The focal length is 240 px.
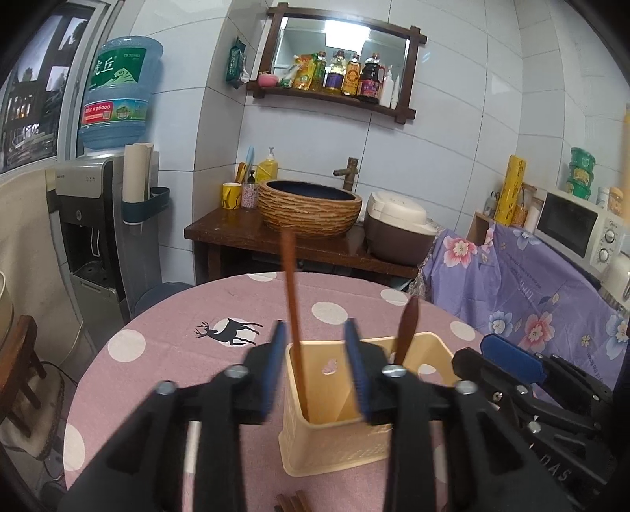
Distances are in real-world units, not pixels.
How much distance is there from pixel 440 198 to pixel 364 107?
0.585 meters

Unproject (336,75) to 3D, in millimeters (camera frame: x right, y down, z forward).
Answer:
(88, -794, 789)

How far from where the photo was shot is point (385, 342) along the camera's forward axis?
184mm

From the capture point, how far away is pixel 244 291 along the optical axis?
0.475 meters

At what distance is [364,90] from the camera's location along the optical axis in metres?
0.793

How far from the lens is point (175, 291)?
81.7 centimetres

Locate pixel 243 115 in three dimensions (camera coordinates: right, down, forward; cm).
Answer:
(-34.1, -70.4, 94.8)

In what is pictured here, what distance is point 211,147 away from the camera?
0.760 meters

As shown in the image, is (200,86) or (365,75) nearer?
(200,86)

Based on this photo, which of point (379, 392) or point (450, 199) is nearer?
point (379, 392)

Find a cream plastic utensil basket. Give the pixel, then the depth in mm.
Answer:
(335, 445), 137 mm

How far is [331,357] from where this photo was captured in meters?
0.181

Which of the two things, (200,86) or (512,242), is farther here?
(512,242)

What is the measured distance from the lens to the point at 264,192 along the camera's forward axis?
2.489ft

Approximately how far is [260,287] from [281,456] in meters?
0.347

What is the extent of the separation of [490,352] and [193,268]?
0.938 meters

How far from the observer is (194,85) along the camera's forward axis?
0.558 metres

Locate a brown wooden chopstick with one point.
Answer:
(293, 307)

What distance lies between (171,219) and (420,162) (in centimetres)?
111.8
